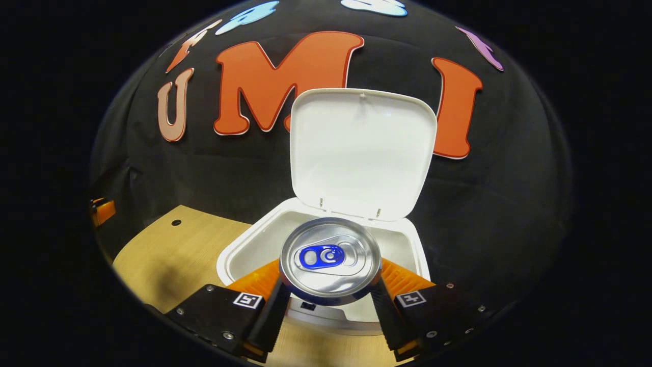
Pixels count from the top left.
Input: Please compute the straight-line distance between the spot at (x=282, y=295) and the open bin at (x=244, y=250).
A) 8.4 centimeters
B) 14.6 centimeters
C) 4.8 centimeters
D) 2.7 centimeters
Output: A
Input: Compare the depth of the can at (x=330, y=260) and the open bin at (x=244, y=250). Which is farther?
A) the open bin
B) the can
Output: A
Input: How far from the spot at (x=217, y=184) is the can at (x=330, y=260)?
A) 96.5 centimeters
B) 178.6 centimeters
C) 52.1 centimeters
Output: C
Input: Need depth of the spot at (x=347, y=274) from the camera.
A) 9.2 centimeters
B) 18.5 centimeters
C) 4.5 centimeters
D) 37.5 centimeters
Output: A
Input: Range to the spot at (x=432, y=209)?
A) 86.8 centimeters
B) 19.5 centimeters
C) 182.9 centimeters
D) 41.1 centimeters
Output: D
